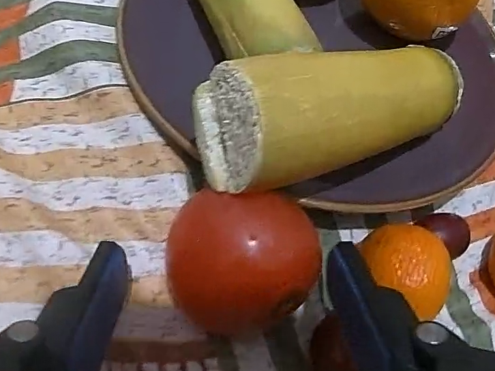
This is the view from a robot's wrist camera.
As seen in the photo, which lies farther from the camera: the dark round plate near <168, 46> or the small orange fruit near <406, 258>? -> dark round plate
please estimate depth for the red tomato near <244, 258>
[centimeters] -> 10.4
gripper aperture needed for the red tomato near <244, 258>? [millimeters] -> 43
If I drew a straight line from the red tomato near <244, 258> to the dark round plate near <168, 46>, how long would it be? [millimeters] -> 99
